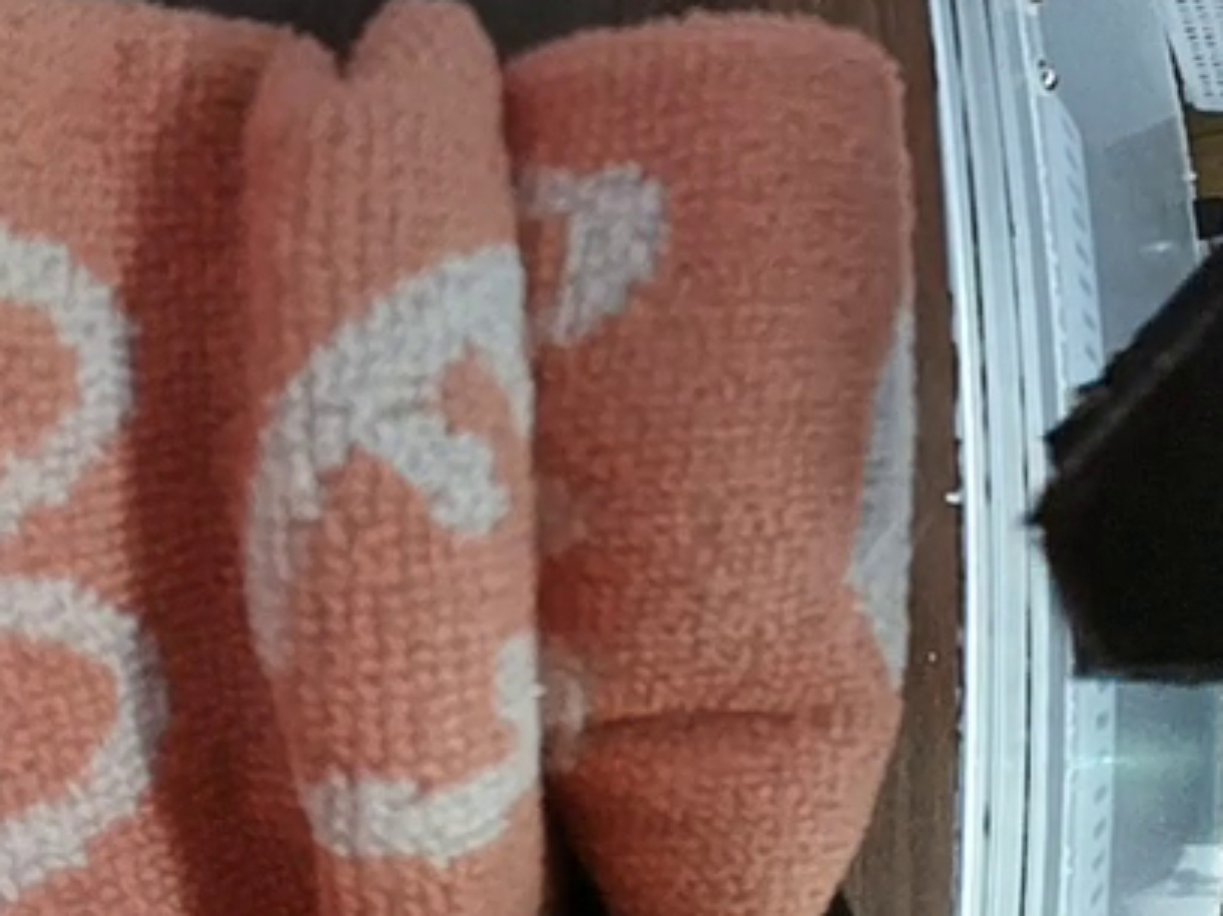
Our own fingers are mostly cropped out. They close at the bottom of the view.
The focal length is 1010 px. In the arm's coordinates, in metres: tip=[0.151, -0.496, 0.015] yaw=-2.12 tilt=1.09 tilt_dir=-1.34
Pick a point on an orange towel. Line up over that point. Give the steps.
Orange towel: at (271, 467)
Going straight down, the gripper lands at: (607, 873)
Error right in the image: about -0.052 m
Error up in the image: about 0.037 m
Image right, in the arm's axes = (cos(yaw), sin(yaw)) = (cos(-2.12), sin(-2.12)) = (-0.522, -0.853)
Image up, in the arm's axes = (-sin(yaw), cos(yaw)) = (0.853, -0.522)
Move = error right * image right + error up * image up = -0.052 * (-0.522, -0.853) + 0.037 * (0.853, -0.522) = (0.059, 0.025) m
Target = tip + move = (0.151, -0.496) + (0.059, 0.025) = (0.210, -0.471) m
Distance to move = sqrt(0.059^2 + 0.025^2) = 0.064 m
Lined up already (within 0.02 m)? 0.064 >= 0.02, so no
